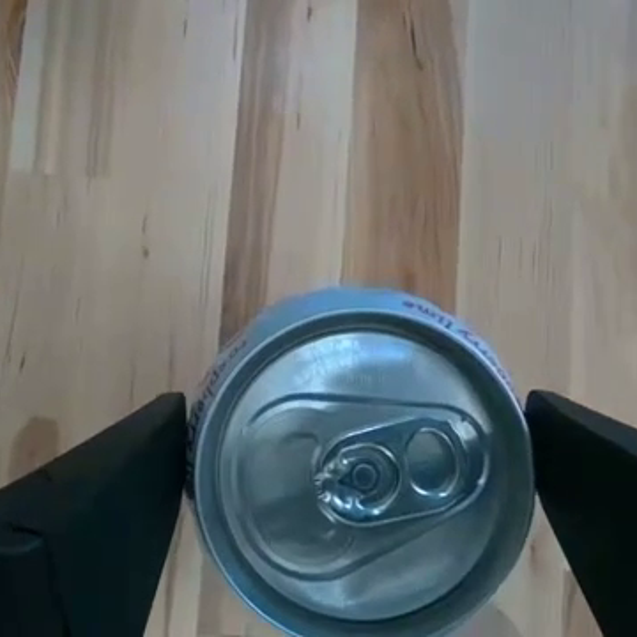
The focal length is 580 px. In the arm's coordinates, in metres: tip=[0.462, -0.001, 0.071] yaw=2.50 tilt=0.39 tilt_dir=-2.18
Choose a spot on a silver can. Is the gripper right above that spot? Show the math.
Silver can: pixel (358, 464)
Where the gripper would land: (365, 417)
Error right in the image ≈ -0.002 m
Error up in the image ≈ -0.005 m
Image right, in the arm's axes = (cos(yaw), sin(yaw)) = (cos(2.50), sin(2.50)) = (-0.801, 0.598)
Image up, in the arm's axes = (-sin(yaw), cos(yaw)) = (-0.598, -0.801)
Move = error right × image right + error up × image up = -0.002 × (-0.801, 0.598) + (-0.005) × (-0.598, -0.801) = (0.005, 0.003) m
Target = tip + move = (0.462, -0.001) + (0.005, 0.003) = (0.467, 0.002) m
Distance to move = √(0.005² + 0.003²) = 0.006 m
Lined up (within 0.02 m)? 0.006 < 0.02, so yes
